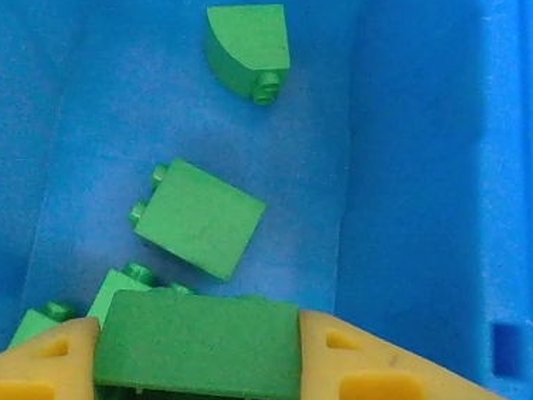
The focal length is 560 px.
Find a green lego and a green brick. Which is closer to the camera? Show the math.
Green lego: at (196, 217), depth ≈ 19.8 cm
Green brick: at (196, 373), depth ≈ 7.5 cm
Comparison: 7.5 < 19.8
Answer: green brick
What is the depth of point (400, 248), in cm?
17.0
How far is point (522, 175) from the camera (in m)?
0.13
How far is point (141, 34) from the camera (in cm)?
25.4
